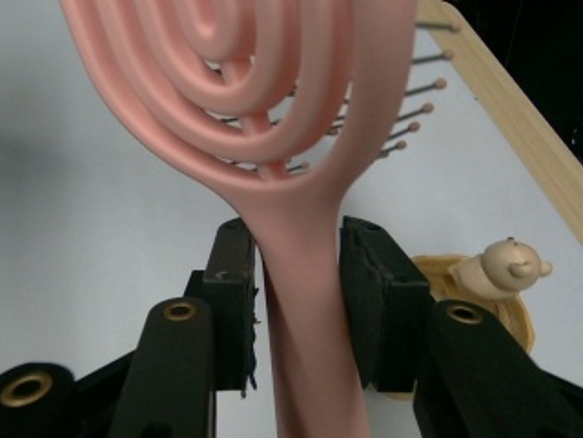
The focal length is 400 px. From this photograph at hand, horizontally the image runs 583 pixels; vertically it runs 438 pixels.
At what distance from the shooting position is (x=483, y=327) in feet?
0.211

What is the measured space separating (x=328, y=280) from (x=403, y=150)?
0.311 m

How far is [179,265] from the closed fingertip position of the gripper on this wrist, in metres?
0.177

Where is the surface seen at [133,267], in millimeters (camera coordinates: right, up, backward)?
(-108, -33, -262)

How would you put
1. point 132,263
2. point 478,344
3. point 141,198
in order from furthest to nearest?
point 141,198, point 132,263, point 478,344

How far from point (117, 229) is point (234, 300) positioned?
0.236 meters

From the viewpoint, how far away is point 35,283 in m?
0.243

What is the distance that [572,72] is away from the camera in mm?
1238

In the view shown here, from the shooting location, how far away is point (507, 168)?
1.243ft

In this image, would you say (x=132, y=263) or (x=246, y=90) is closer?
(x=246, y=90)

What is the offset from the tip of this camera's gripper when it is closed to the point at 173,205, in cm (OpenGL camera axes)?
(-8.8, 1.7, -17.9)

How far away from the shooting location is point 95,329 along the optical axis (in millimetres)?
238

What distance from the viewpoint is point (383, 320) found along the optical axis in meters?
0.068

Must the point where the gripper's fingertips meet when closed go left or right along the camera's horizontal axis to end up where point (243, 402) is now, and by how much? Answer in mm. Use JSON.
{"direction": "left", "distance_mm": 29}

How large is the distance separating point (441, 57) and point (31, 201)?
1.393 feet

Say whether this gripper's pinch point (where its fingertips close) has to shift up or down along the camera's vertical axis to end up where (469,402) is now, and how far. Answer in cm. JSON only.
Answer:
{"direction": "down", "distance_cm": 1.6}

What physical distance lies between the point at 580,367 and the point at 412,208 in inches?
6.21

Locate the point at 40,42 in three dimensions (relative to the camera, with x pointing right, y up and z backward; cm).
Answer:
(-23.2, 16.3, -34.7)

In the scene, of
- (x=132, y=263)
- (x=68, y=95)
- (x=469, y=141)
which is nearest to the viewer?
(x=132, y=263)

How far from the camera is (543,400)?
49 millimetres

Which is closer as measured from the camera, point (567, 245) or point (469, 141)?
point (567, 245)

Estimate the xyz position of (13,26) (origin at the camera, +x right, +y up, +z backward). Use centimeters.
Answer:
(-26.3, 18.2, -35.1)

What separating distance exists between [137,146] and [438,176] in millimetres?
257

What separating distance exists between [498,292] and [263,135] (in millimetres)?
191

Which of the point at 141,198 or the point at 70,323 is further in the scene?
the point at 141,198

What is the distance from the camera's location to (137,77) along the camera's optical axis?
6.8 cm

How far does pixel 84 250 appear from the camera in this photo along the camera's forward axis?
10.25 inches
